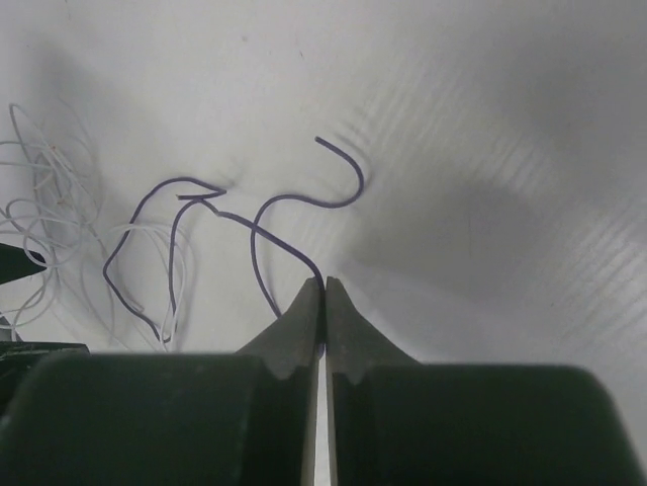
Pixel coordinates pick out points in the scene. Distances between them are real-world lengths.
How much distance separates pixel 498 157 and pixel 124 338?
24.1 centimetres

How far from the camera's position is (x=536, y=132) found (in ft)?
0.401

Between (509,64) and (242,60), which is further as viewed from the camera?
(242,60)

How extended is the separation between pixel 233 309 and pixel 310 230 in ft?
0.211

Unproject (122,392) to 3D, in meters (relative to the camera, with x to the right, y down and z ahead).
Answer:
(-0.017, 0.012, 0.032)

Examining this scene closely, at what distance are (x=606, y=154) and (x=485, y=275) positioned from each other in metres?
0.051

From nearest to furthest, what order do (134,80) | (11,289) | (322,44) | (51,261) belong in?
1. (322,44)
2. (134,80)
3. (51,261)
4. (11,289)

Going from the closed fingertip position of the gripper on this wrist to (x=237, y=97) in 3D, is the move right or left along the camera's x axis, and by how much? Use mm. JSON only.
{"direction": "left", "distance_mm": 38}

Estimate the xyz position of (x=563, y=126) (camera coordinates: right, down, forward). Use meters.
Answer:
(0.073, -0.037, 0.119)

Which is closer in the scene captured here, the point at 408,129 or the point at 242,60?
the point at 408,129

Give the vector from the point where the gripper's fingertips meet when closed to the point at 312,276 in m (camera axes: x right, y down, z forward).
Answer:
(-0.004, -0.005, 0.024)

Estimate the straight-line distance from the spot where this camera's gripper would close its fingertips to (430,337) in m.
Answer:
0.045

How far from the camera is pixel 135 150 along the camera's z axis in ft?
0.704

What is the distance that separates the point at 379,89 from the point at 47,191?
0.802 ft

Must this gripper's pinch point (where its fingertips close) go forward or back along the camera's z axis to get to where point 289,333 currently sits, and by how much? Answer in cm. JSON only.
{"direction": "back", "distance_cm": 5.6}

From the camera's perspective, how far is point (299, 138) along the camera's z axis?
0.537ft

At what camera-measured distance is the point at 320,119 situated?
158 mm

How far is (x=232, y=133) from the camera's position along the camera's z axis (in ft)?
0.592

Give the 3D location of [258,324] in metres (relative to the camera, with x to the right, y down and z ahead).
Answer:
(-0.033, 0.037, 0.194)

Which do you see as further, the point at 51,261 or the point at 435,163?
the point at 51,261

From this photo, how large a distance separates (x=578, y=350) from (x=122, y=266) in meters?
0.236

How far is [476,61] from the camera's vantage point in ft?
0.416

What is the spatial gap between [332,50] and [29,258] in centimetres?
23.9

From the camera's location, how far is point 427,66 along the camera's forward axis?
0.134 m

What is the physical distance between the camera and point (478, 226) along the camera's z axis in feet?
0.445

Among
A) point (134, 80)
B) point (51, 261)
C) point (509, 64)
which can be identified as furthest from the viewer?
point (51, 261)

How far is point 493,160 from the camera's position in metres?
0.130
